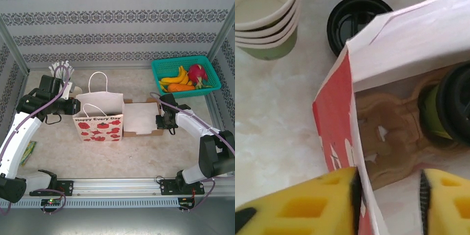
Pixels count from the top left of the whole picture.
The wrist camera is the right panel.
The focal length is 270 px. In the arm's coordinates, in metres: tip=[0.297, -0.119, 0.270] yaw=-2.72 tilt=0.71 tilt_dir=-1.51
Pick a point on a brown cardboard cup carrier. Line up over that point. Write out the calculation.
Brown cardboard cup carrier: at (390, 135)
Spot straight below the gripper: (329, 150)
Gap right in the image ≈ 0.070 m
Gap up in the image ≈ 0.018 m
Image right, in the arm's axes = (cos(yaw), sin(yaw)) = (cos(-2.72), sin(-2.72)) = (-0.912, -0.409)
Image up, in the arm's axes = (-sin(yaw), cos(yaw)) = (0.409, -0.912)
Move = gap right · image right + gap up · image up = 0.070 · (-0.912, -0.409) + 0.018 · (0.409, -0.912) = (-0.056, -0.045) m
Target = tip + move = (0.297, -0.119) + (-0.056, -0.045) = (0.241, -0.164) m
Length of the move = √((-0.056)² + (-0.045)²) = 0.072 m
Lined up before moving (within 0.02 m)? 0.072 ≥ 0.02, so no
